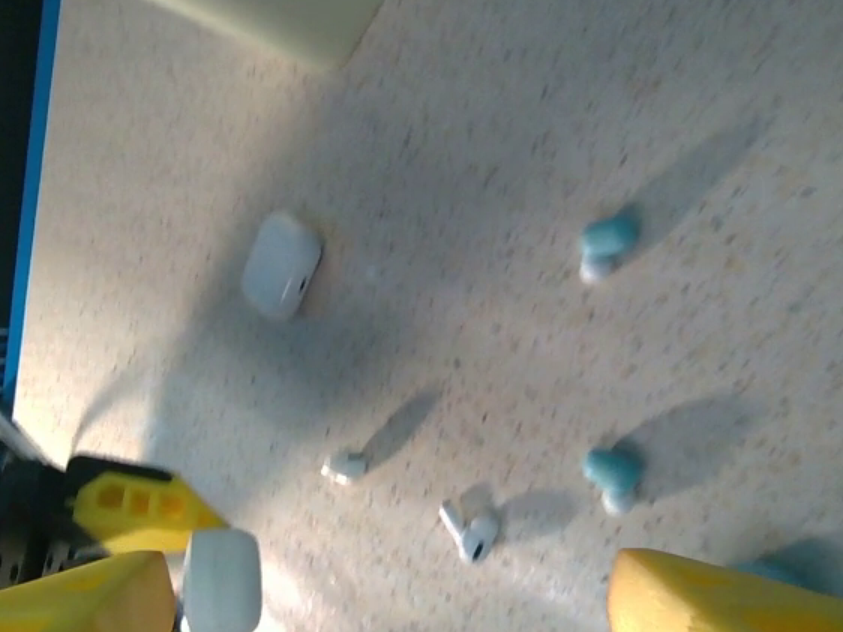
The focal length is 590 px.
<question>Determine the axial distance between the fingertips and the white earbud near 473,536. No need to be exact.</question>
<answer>Approximately 14 cm</answer>
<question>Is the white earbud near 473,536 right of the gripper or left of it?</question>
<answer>Right</answer>
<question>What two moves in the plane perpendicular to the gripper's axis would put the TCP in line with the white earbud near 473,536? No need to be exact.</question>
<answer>Right: 4 cm; down: 12 cm</answer>
